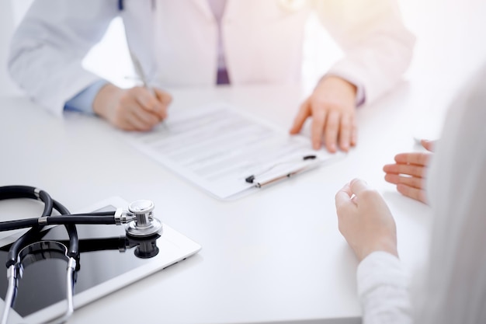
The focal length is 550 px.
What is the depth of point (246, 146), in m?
0.979
